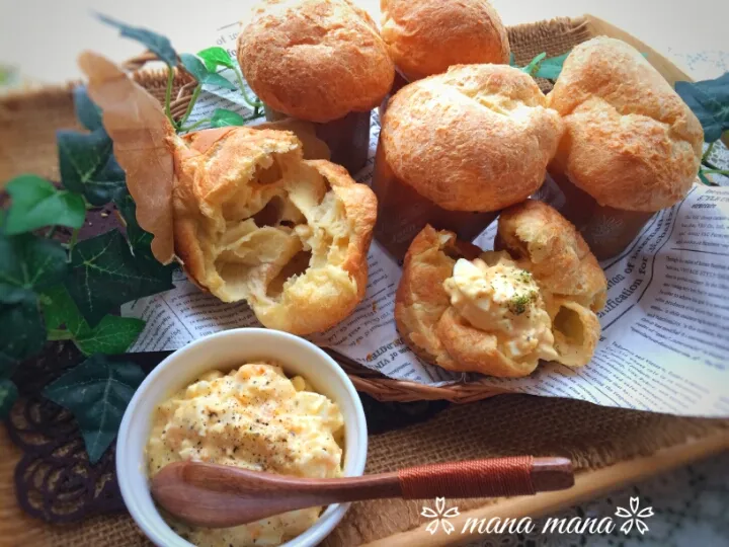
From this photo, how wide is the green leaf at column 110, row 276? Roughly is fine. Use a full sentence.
To fit around the green leaf at column 110, row 276, the fingers should spread 4 centimetres.
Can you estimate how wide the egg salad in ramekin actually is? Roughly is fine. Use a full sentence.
The estimated width of the egg salad in ramekin is 6 centimetres.
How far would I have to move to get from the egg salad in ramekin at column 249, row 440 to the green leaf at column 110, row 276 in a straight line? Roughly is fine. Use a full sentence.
The distance from the egg salad in ramekin at column 249, row 440 to the green leaf at column 110, row 276 is 8 centimetres.
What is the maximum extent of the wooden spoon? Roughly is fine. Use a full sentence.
The span of the wooden spoon along its longest direction is 13 centimetres.
